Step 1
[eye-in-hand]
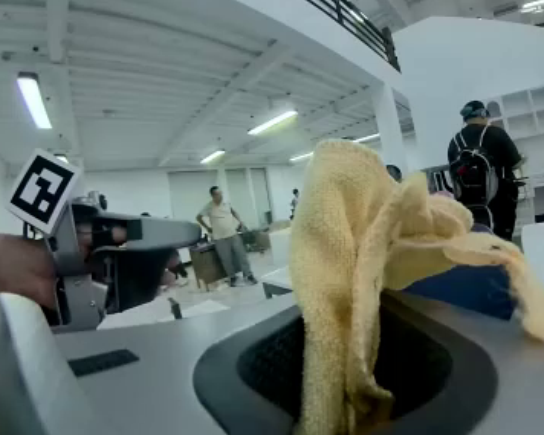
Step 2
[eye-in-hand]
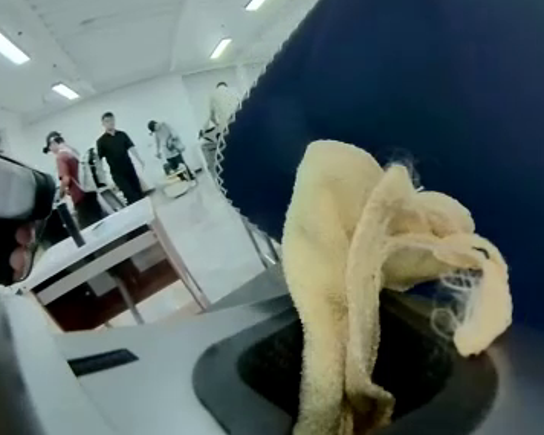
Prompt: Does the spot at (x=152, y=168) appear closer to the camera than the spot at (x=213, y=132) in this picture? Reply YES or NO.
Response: NO

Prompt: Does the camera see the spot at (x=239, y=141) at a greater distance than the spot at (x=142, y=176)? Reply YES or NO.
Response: NO

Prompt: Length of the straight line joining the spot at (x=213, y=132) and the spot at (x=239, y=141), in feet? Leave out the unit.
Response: 11.8

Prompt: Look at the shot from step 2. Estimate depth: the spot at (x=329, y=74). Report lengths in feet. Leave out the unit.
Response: 0.5

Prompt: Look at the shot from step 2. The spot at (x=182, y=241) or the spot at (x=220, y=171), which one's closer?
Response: spot at (x=220, y=171)

